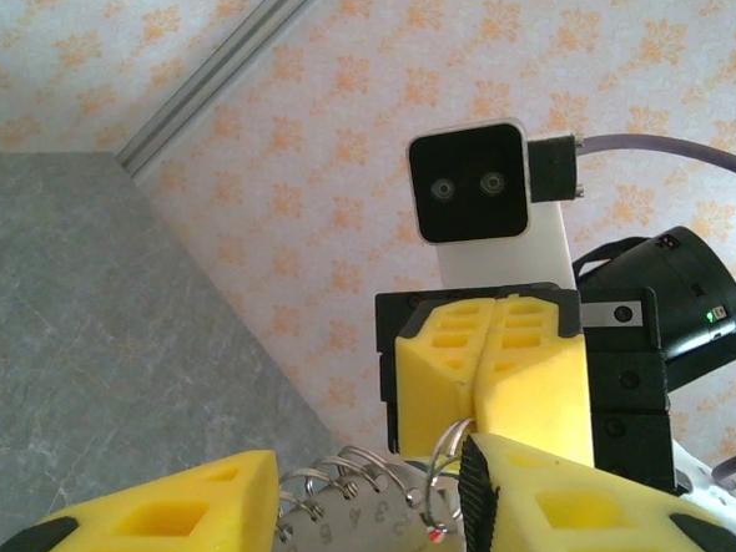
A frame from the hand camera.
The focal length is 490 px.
Depth comparison of the spot at (x=384, y=469) and the spot at (x=74, y=411): the farther is the spot at (x=74, y=411).
The extra depth of the spot at (x=317, y=140) over the spot at (x=631, y=122) is 3.7 inches.
As far as I can tell, the spot at (x=599, y=31) is 23.0 inches from the camera.
Looking through the camera, the spot at (x=167, y=273) is about 25.9 inches away.
Relative to the camera, the spot at (x=59, y=99) sits at a depth of 21.2 inches.
Straight-line distance, the spot at (x=167, y=273) to the spot at (x=384, y=469): 23.7 inches.
